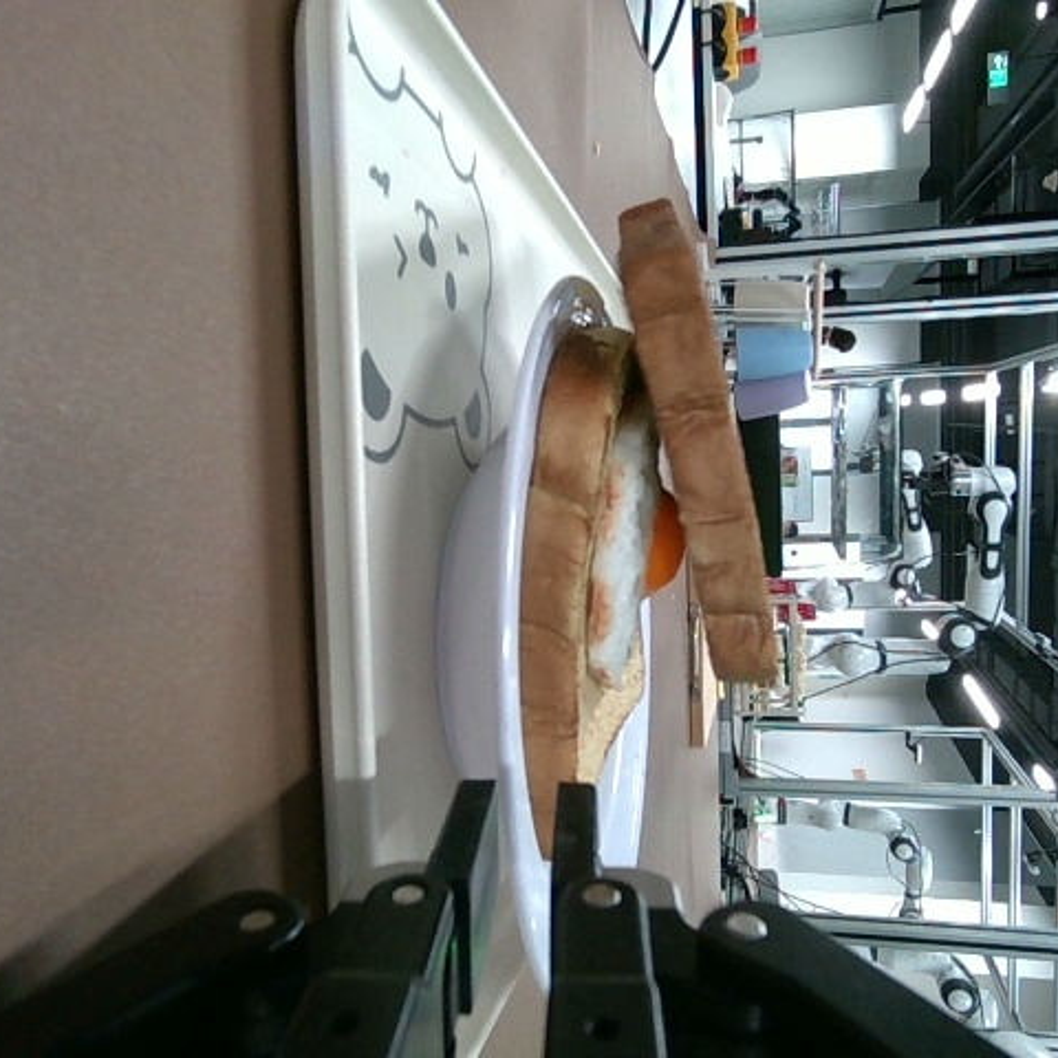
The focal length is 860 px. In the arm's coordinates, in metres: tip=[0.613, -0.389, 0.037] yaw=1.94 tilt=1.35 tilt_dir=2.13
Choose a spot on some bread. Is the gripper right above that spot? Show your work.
Bread: at (679, 353)
Where the gripper would land: (363, 854)
Error right in the image ≈ 0.033 m
Error up in the image ≈ 0.107 m
Image right, in the arm's axes = (cos(yaw), sin(yaw)) = (cos(1.94), sin(1.94)) = (-0.361, 0.933)
Image up, in the arm's axes = (-sin(yaw), cos(yaw)) = (-0.933, -0.361)
Move = error right × image right + error up × image up = 0.033 × (-0.361, 0.933) + 0.107 × (-0.933, -0.361) = (-0.112, -0.008) m
New position = tip + move = (0.613, -0.389) + (-0.112, -0.008) = (0.501, -0.397) m
Distance to move = √((-0.112)² + (-0.008)²) = 0.112 m
Lined up (within 0.02 m)? 0.112 ≥ 0.02, so no
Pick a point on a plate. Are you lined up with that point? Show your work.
Plate: at (477, 596)
Where the gripper would land: (363, 854)
Error right in the image ≈ 0.046 m
Error up in the image ≈ 0.053 m
Image right, in the arm's axes = (cos(yaw), sin(yaw)) = (cos(1.94), sin(1.94)) = (-0.361, 0.933)
Image up, in the arm's axes = (-sin(yaw), cos(yaw)) = (-0.933, -0.361)
Move = error right × image right + error up × image up = 0.046 × (-0.361, 0.933) + 0.053 × (-0.933, -0.361) = (-0.066, 0.024) m
New position = tip + move = (0.613, -0.389) + (-0.066, 0.024) = (0.547, -0.365) m
Distance to move = √((-0.066)² + 0.024²) = 0.070 m
Lined up (within 0.02 m)? 0.070 ≥ 0.02, so no
